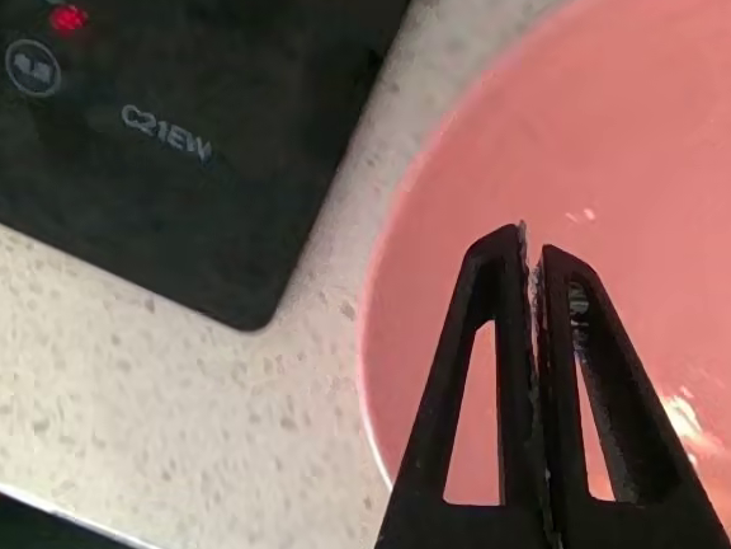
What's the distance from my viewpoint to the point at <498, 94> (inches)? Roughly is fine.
7 in
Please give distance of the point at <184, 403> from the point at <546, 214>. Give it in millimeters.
121 mm
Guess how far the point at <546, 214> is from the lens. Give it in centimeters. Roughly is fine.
19 cm
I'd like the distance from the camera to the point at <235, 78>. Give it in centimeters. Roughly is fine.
20 cm
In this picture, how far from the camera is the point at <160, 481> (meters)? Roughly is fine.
0.26 m
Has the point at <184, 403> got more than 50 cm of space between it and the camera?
No
